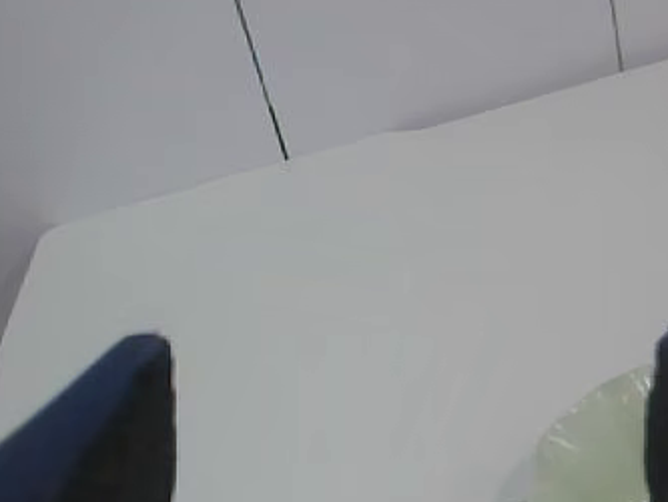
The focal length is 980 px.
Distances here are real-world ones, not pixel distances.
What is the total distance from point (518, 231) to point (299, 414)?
0.842 feet

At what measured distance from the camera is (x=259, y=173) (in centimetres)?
108.5

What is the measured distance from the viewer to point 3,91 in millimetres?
1019

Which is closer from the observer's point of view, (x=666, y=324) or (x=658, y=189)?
(x=666, y=324)

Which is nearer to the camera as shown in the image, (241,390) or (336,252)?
(241,390)

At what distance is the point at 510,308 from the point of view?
753 mm

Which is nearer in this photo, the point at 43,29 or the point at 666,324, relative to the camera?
the point at 666,324

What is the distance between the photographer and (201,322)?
2.805ft

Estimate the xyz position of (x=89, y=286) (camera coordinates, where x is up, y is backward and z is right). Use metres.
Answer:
(-0.032, -0.963, -0.231)

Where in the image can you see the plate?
(592, 496)

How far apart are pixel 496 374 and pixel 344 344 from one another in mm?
132

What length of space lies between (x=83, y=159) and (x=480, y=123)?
16.79 inches

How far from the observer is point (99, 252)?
3.346ft

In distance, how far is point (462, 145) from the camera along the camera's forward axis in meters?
1.012

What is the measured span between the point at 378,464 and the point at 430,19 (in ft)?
1.750

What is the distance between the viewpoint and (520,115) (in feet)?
3.397

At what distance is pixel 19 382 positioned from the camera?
0.850 meters

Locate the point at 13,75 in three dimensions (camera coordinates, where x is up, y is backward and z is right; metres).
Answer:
(0.179, -1.011, -0.325)
